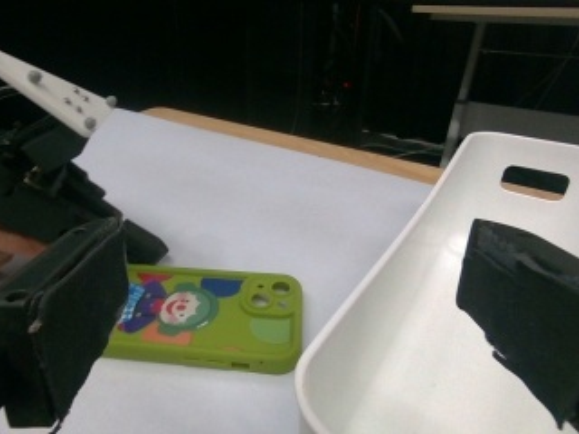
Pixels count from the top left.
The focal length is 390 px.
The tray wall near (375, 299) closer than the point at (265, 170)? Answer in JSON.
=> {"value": true}
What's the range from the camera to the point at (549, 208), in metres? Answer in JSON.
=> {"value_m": 0.307}
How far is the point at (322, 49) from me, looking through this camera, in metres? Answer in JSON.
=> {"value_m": 1.975}
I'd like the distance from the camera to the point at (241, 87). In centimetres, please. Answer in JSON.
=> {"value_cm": 158.8}
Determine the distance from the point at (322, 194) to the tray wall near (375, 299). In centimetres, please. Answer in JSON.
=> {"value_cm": 25.2}
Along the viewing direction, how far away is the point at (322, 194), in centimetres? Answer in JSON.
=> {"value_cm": 41.5}
